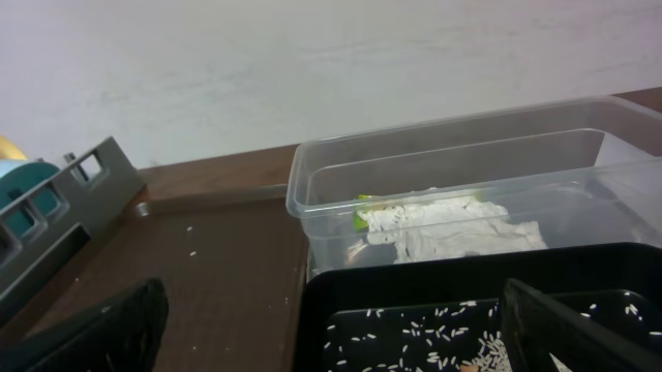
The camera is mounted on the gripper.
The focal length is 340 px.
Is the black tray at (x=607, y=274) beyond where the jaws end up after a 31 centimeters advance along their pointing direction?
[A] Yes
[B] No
B
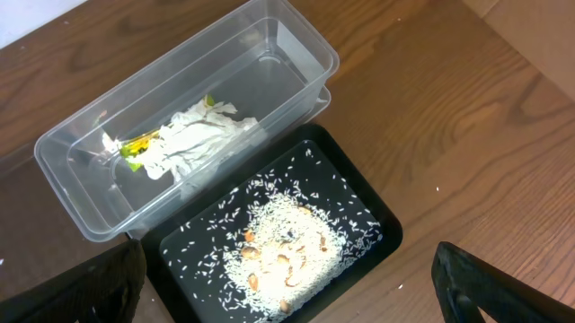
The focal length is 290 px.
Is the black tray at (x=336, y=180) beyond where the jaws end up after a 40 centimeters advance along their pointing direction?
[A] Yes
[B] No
B
